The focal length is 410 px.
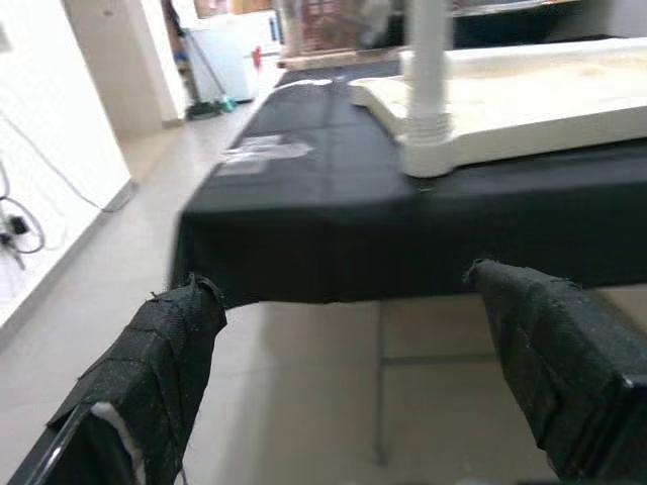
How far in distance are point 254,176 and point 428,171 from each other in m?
0.197

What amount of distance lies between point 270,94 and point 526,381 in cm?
87.3

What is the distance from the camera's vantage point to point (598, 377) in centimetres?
6.1

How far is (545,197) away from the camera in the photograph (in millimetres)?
361

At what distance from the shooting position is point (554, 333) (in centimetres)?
7.1

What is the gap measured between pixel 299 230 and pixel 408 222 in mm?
102

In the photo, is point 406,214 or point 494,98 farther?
point 494,98

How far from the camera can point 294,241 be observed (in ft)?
1.304

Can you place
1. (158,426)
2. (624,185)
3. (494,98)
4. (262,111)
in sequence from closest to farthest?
(158,426) → (624,185) → (494,98) → (262,111)

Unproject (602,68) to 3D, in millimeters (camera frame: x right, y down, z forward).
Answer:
(421, -269, 630)

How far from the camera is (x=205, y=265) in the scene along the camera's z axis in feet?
1.370

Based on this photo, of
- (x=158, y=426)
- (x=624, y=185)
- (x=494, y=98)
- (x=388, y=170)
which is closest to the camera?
(x=158, y=426)

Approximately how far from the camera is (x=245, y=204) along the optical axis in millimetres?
414

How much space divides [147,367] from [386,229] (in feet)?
1.079

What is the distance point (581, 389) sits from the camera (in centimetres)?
6.5

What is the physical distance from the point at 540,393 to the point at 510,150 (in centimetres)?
39.1

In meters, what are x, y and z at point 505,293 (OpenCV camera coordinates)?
(0.038, 0.011, 0.088)

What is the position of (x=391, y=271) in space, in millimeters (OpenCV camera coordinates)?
(62, 26, 396)

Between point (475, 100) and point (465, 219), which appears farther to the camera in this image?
point (475, 100)

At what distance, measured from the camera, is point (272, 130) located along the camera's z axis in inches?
24.92

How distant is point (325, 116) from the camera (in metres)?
0.672
